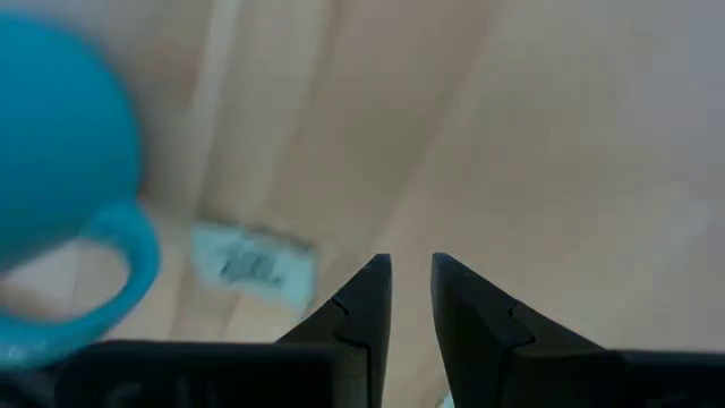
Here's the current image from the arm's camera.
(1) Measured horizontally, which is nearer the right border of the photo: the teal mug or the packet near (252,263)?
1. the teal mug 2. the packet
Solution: 2. the packet
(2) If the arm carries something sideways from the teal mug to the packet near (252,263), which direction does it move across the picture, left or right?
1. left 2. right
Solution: 2. right
